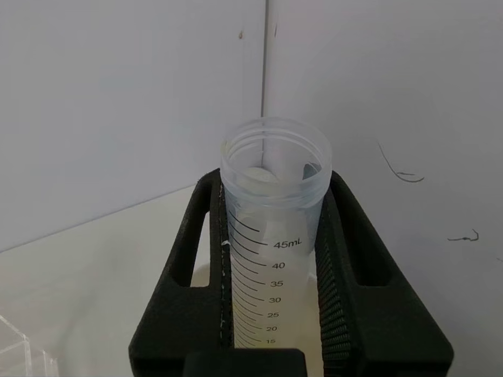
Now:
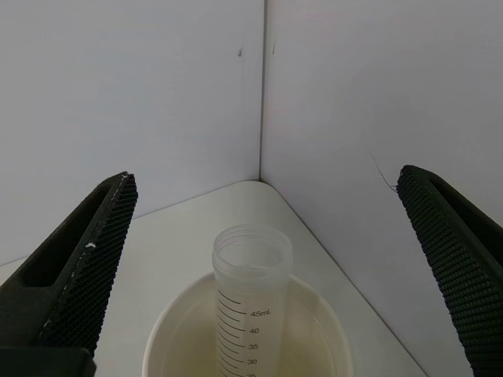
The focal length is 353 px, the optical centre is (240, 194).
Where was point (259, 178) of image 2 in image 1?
[261, 165]
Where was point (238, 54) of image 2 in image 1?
[239, 36]
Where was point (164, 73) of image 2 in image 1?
[162, 55]
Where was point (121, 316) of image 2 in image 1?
[118, 306]
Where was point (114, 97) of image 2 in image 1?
[110, 80]
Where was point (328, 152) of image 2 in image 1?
[331, 139]
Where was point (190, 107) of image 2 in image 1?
[188, 92]
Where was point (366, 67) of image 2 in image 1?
[373, 48]
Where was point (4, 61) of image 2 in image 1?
out of view
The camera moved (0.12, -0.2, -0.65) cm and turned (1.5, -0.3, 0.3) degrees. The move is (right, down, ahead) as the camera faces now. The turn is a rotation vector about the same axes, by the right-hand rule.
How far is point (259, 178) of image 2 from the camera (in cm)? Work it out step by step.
Same point in image 1: (261, 165)
Lens distortion: small
With the camera's turn undone = (261, 165) rotated by (-1.5, 0.3, -0.3) degrees = (263, 174)
Parallax in x = 263 - 259 = 4 px, too small to triangulate
Estimated depth ≈ 34.2 cm
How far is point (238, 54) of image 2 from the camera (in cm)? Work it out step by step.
Same point in image 1: (239, 36)
Lens distortion: small
With the camera's turn undone = (239, 36) rotated by (-1.5, 0.3, -0.3) degrees = (240, 47)
Parallax in y = 47 - 54 = -7 px, too small to triangulate
Estimated depth ≈ 24.3 cm
